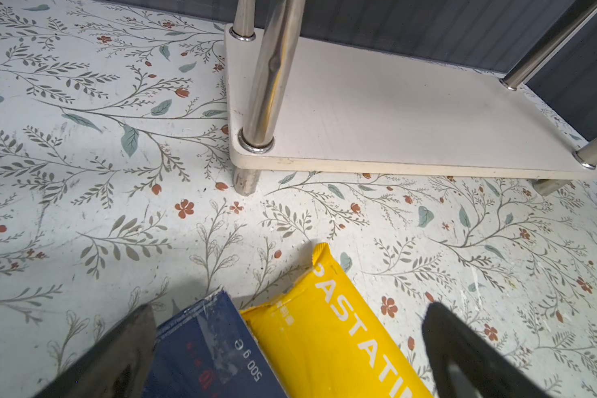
[request] Work out whether, in its camera frame, the gripper shifts up or down to point straight at the outermost yellow bag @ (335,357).
a) down
b) up
[reply] a
[request] how far is the outermost yellow bag off the gripper centerline, left or right?
a) 3.3 cm right
b) 3.3 cm left
[reply] a
[request] What's the camera's distance to the outermost yellow bag?
a) 18.3 cm
b) 12.4 cm
c) 8.4 cm
d) 5.6 cm
[reply] a
